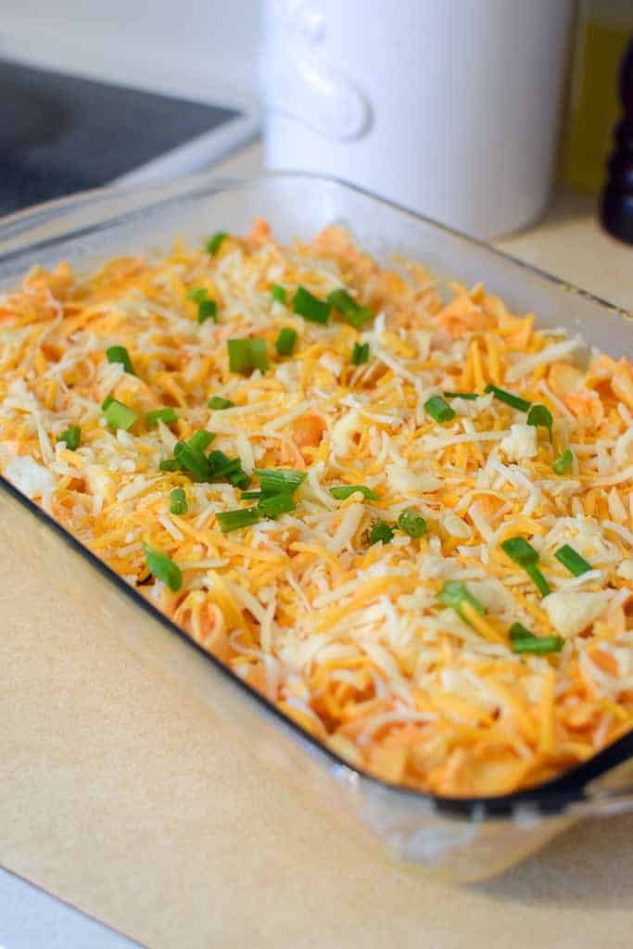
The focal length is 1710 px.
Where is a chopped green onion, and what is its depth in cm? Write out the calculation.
Location: (525, 560)
Edges: (509, 537), (550, 592)
Size in the image = √((550 − 509)² + (592 − 537)²) = 69 px
True size ≈ 2.1 cm
Distance from the camera = focal length × true size ÷ size in the image = 1710 × 2.1 ÷ 69 = 52.0 cm
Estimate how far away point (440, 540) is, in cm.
54.4
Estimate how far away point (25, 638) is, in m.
0.56
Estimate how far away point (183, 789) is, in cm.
51.2
